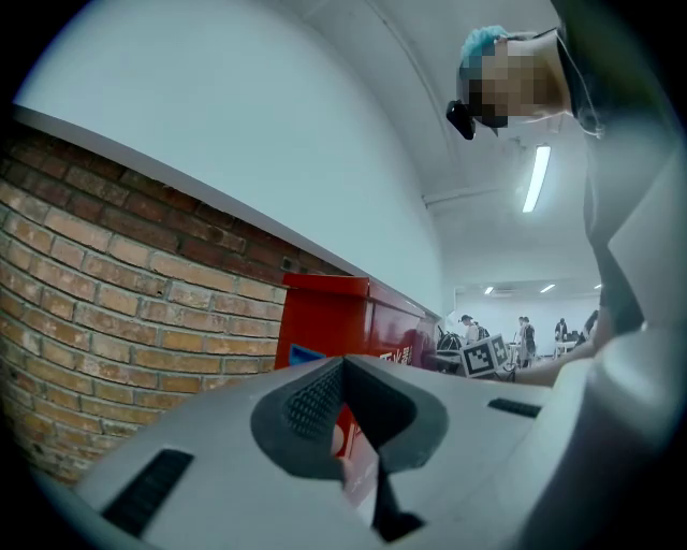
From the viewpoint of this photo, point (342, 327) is 20.7 centimetres away.
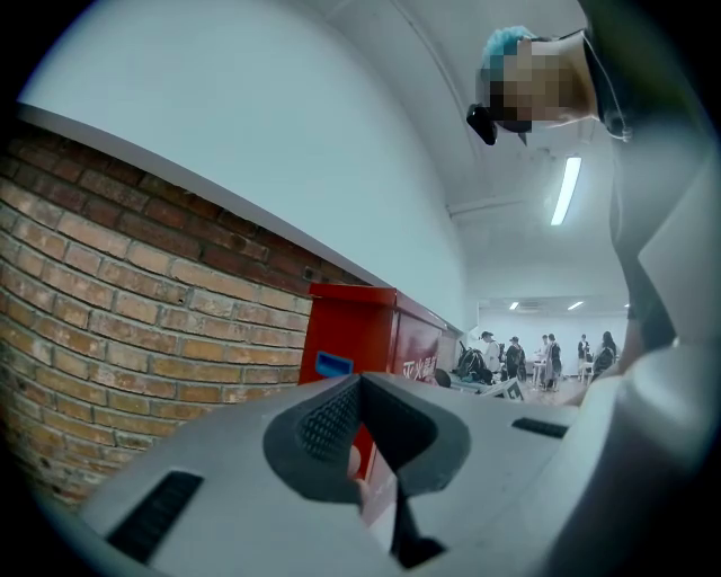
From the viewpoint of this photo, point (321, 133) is 41.8 centimetres away.
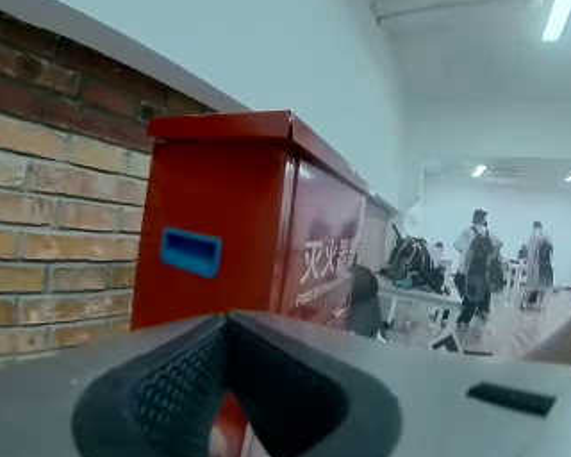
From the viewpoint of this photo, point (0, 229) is 27.2 centimetres away.
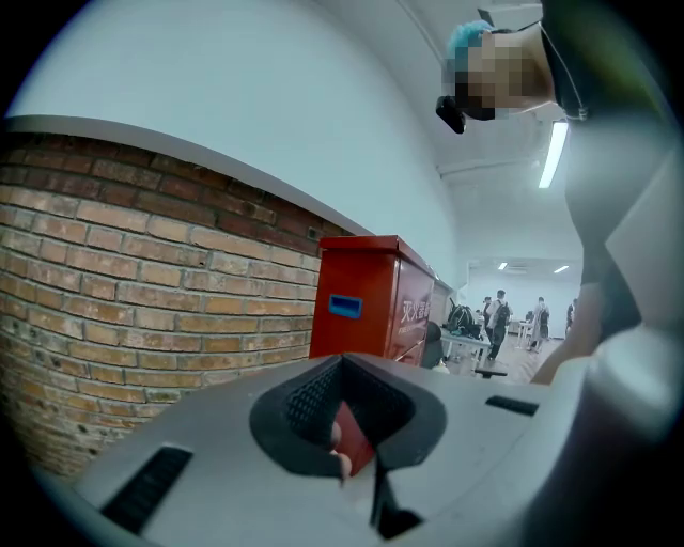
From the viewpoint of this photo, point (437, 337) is 116.0 centimetres away.
